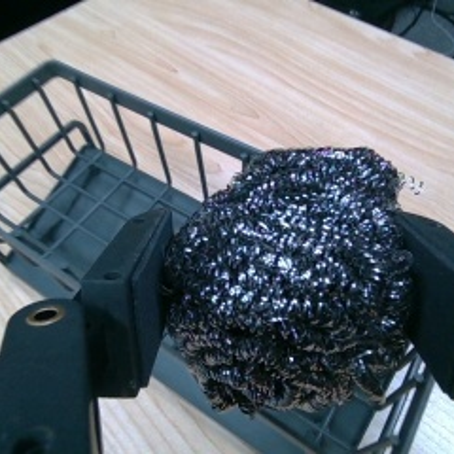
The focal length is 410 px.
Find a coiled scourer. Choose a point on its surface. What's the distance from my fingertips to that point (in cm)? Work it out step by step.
Where the fingertips would meet: at (279, 250), depth ≈ 11.2 cm
Coiled scourer: at (288, 263), depth ≈ 7.6 cm
Ahead = object depth − fingertip depth = 7.6 − 11.2 = -3.6 cm
Right of the fingertips ≈ -0.1 cm
Down from the fingertips ≈ 0.0 cm
Distance = √(ahead² + right² + down²) = √((-3.6)² + (-0.1)² + 0.0²) = 3.6 cm
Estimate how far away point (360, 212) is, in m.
0.083
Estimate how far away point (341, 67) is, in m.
0.375
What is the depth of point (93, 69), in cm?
38.7
